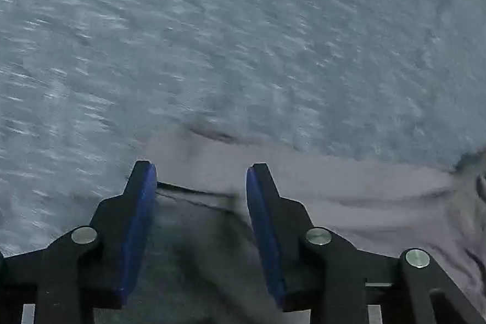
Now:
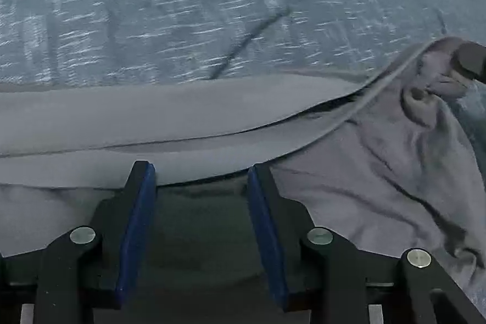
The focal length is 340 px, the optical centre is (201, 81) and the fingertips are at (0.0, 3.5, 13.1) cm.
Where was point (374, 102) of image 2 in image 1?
[459, 184]
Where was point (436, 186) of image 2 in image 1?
out of view
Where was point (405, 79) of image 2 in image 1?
[481, 167]
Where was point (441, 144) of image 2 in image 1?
out of view
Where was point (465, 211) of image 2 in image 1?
out of view
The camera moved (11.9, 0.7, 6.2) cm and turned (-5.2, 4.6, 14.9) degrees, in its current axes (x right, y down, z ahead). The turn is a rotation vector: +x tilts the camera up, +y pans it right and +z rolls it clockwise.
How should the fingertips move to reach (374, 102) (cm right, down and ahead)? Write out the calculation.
Match in image 1: (459, 184)
Lens distortion: too large to triangulate
Depth by eye: about 17.9 cm
Right of the camera: about 10.1 cm
Down from the camera: about 1.2 cm
From the fingertips = (right, down, depth) - fingertips = (10.1, 1.2, 17.9) - (0.0, 3.5, 13.1) = (10.1, -2.3, 4.8) cm
Between the fingers? no
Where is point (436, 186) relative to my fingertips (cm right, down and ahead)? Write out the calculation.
Match in image 1: out of view, so can't triangulate
Depth by eye: about 16.0 cm
Right of the camera: about 14.1 cm
Down from the camera: about 6.3 cm
From the fingertips = (right, down, depth) - fingertips = (14.1, 6.3, 16.0) - (0.0, 3.5, 13.1) = (14.1, 2.8, 2.9) cm
Between the fingers? no
